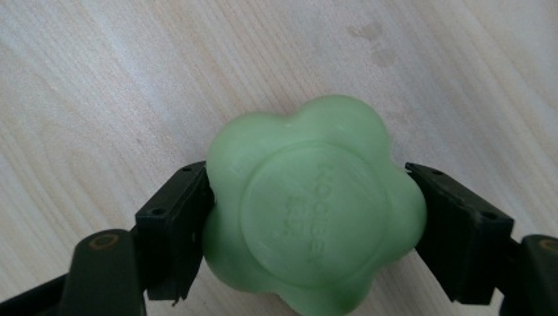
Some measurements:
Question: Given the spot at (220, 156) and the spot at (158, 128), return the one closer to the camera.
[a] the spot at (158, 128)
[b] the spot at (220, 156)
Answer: [b]

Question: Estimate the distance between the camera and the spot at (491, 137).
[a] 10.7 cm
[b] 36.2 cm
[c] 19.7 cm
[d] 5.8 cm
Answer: [a]

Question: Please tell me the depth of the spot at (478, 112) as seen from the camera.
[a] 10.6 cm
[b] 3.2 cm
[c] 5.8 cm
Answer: [a]

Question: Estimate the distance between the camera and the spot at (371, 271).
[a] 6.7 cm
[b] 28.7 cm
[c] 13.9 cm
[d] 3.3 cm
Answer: [a]

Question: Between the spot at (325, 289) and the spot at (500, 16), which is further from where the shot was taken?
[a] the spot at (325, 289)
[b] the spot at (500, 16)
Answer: [b]

